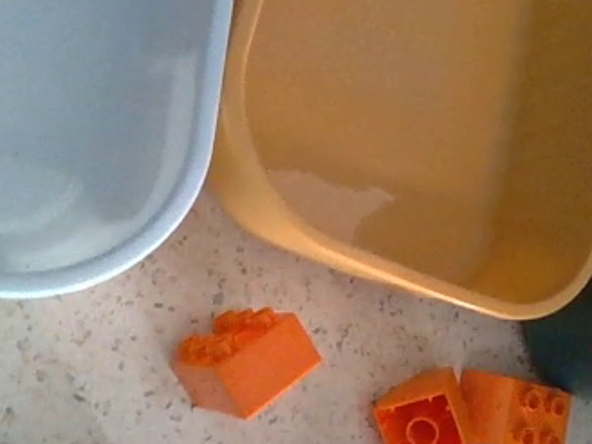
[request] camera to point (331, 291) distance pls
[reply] 28.5 centimeters.
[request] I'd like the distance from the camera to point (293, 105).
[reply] 28.4 centimeters.
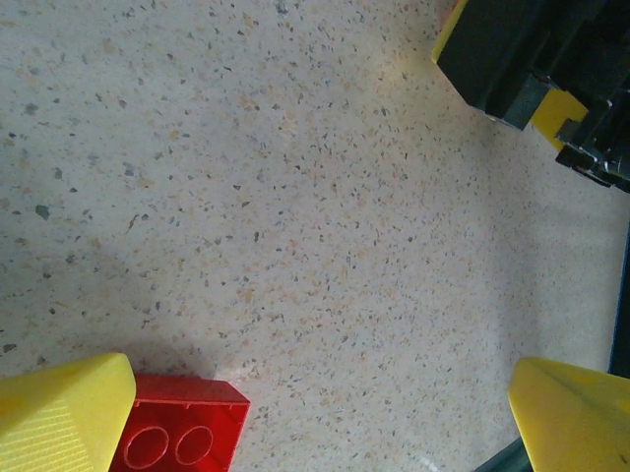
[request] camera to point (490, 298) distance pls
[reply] 29.9 centimeters.
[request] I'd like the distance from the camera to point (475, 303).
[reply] 28.5 centimeters.
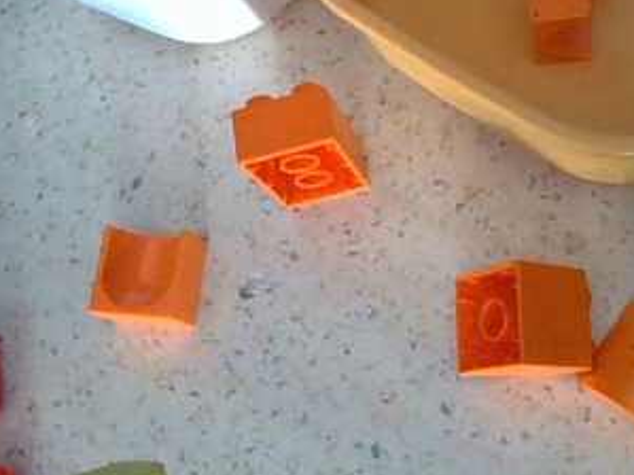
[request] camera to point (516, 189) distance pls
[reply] 28.2 centimeters.
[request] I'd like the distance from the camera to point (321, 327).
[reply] 29.0 centimeters.
